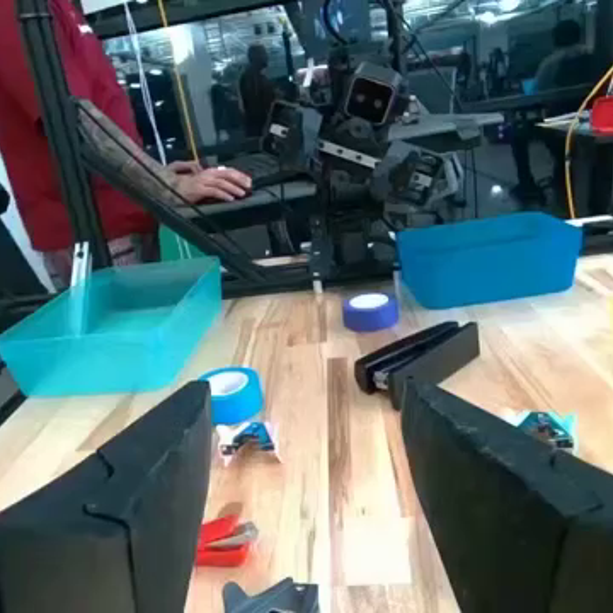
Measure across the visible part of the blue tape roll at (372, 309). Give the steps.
Physical size ≈ 6.2 cm
Edge pixels: (343, 312), (399, 312)
Size in pixels = 399 - 343 = 56 px
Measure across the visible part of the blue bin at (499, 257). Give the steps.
Physical size ≈ 19.2 cm
Edge pixels: (401, 273), (582, 245)
Size in pixels = √((582 - 401)² + (273 - 245)²) = 183 px
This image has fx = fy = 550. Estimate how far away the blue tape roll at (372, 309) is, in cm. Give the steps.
Depth = focal length × physical size / size in pixels = 550 × 6.2 / 56 = 60.9 cm
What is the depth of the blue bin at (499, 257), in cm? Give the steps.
Depth = focal length × physical size / size in pixels = 550 × 19.2 / 183 = 57.7 cm
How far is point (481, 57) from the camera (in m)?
3.510
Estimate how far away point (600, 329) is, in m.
0.521
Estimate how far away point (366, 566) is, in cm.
30.7
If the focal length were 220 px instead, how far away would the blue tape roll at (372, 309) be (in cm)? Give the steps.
Depth = focal length × physical size / size in pixels = 220 × 6.2 / 56 = 24.4 cm
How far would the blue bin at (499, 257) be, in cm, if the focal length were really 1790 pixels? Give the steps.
Depth = focal length × physical size / size in pixels = 1790 × 19.2 / 183 = 187.8 cm
